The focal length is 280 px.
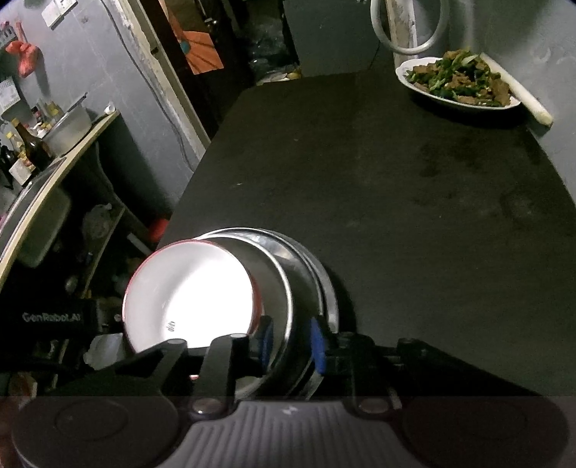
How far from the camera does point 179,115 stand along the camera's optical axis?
0.88 meters

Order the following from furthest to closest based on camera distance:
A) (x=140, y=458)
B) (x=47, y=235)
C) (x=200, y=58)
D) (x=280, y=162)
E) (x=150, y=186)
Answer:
(x=200, y=58) → (x=150, y=186) → (x=47, y=235) → (x=280, y=162) → (x=140, y=458)

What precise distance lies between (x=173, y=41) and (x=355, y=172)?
2.891 ft

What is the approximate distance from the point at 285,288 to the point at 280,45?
1714 millimetres

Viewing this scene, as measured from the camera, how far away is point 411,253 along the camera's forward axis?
221mm

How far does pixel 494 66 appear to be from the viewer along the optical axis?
0.31 meters

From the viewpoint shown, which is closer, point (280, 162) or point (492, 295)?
point (492, 295)

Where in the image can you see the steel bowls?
(287, 272)

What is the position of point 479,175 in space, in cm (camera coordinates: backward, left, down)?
(-25.2, -20.6, -6.7)

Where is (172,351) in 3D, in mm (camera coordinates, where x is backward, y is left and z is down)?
(-79, 37, 37)

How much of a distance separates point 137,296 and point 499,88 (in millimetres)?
468

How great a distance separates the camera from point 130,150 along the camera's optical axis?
100.3cm

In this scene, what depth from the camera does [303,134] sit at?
37.0cm

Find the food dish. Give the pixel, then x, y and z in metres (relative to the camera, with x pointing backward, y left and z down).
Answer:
[460, 81], at (-0.295, -0.233, -0.213)

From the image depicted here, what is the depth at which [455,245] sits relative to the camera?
0.21m

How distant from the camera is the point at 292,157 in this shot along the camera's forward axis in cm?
34.3

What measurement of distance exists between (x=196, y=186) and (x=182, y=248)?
0.22m

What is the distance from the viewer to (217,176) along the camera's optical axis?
35.9 centimetres

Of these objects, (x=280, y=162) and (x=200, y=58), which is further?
(x=200, y=58)
